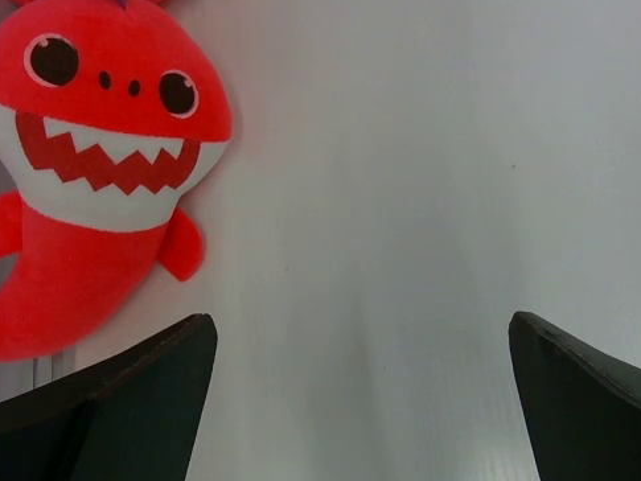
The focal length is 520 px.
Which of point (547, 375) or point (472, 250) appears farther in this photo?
point (472, 250)

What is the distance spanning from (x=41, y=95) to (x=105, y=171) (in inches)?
1.59

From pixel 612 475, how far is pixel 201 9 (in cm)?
35.5

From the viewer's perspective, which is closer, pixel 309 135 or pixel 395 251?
pixel 395 251

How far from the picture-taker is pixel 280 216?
30.1 centimetres

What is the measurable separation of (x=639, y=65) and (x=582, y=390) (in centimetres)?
24.9

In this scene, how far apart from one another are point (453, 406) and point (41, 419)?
0.701ft

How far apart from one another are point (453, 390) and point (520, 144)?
137 mm

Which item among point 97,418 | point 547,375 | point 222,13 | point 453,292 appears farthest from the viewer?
point 222,13

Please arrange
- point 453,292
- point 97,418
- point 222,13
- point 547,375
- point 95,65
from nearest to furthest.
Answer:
point 97,418
point 547,375
point 95,65
point 453,292
point 222,13

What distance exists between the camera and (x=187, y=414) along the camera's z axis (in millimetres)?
128

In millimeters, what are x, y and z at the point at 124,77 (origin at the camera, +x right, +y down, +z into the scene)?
(-91, -76, 249)

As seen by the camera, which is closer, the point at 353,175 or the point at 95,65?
the point at 95,65

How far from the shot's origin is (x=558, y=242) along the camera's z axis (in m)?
0.259

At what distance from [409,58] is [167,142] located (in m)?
0.147

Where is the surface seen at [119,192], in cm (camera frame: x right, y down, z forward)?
(-9.7, -2.3, 25.8)

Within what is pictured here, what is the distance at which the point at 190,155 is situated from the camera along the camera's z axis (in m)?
0.274

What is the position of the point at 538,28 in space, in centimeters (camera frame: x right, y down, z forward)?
(12.5, -12.2, 29.1)

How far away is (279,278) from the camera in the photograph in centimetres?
29.2

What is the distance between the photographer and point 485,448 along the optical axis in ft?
0.799

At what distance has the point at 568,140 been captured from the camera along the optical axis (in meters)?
0.271

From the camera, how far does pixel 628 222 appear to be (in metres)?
0.253

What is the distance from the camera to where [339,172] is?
0.981ft
